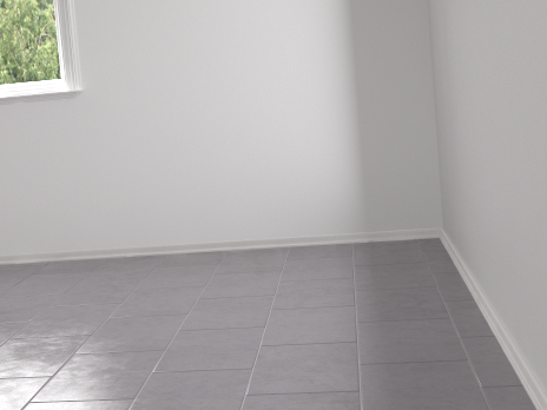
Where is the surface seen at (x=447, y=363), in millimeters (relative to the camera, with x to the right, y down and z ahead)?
(480, 442, 3018)

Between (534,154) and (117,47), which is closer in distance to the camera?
(534,154)

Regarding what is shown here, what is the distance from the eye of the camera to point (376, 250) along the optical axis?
16.1 ft

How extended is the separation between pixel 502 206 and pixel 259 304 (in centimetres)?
119

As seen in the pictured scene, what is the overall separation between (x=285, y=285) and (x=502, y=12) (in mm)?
1792

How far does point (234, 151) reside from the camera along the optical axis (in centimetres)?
514

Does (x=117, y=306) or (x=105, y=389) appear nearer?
(x=105, y=389)

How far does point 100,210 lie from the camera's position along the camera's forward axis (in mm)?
5221

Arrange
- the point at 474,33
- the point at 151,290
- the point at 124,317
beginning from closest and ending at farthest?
1. the point at 474,33
2. the point at 124,317
3. the point at 151,290

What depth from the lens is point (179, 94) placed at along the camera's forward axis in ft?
16.8

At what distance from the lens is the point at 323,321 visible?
3610 millimetres

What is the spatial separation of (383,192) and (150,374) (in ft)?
7.46

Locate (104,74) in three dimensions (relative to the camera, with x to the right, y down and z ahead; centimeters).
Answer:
(-84, -65, 513)

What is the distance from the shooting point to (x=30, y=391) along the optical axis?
2982 mm

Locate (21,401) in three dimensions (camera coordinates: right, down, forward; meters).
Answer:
(-0.71, 0.55, 2.90)

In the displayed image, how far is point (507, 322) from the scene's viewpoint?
3.13 metres

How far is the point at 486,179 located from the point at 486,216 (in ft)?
0.45

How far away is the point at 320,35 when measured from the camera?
5.04 metres

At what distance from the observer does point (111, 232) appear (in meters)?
5.23

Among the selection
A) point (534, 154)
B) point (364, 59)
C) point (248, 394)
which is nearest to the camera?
point (534, 154)

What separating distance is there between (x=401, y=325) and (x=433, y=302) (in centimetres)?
34

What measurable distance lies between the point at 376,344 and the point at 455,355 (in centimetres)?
27

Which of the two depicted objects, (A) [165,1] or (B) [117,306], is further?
(A) [165,1]
